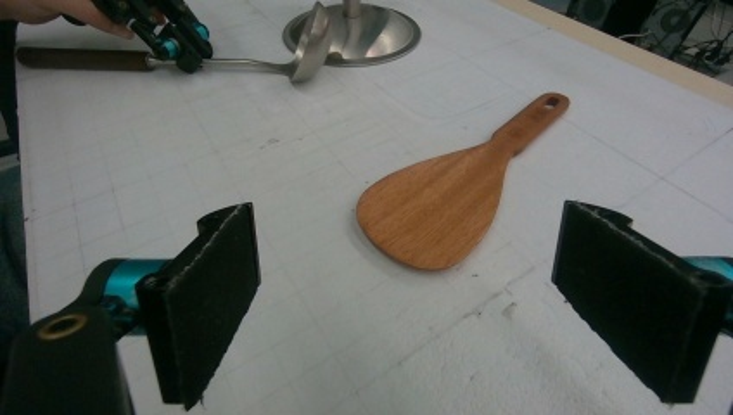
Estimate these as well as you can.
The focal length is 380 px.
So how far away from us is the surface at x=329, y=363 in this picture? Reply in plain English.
The distance from the camera to the surface at x=329, y=363 is 177 mm.
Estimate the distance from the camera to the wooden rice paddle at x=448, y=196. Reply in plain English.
The z-distance from the camera to the wooden rice paddle at x=448, y=196 is 238 mm.
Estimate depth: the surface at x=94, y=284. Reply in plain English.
Looking through the camera, the surface at x=94, y=284 is about 70 mm away.
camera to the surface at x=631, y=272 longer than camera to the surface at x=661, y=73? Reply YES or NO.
NO
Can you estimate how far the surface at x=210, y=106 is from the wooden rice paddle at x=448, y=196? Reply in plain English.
The distance separating the wooden rice paddle at x=448, y=196 and the surface at x=210, y=106 is roughly 214 mm.
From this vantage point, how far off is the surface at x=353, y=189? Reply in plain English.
The camera's distance to the surface at x=353, y=189 comes out to 252 mm.
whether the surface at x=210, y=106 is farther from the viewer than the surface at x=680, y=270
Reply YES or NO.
YES
